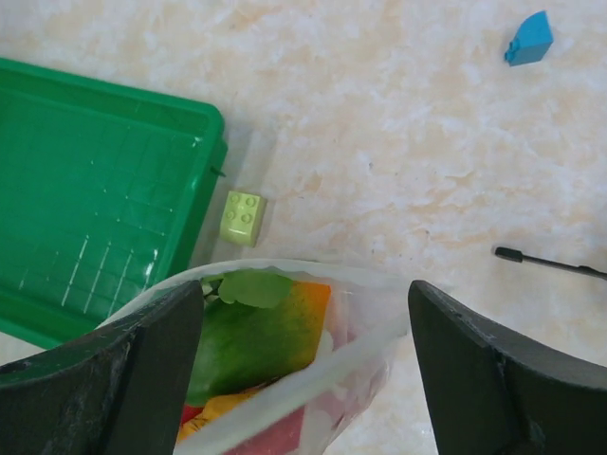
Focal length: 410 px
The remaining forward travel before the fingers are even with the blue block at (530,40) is 28.4 centimetres.
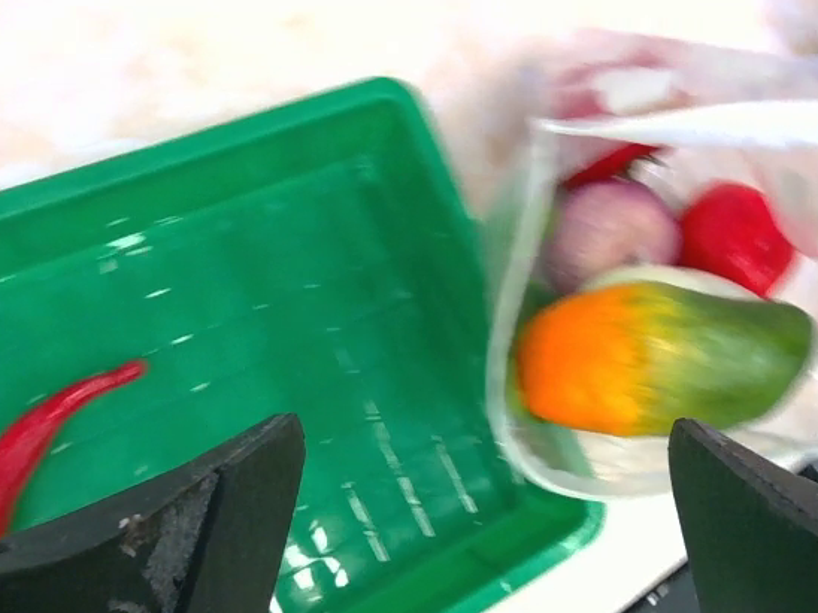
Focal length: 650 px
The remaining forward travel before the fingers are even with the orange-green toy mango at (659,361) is 6.9 centimetres.
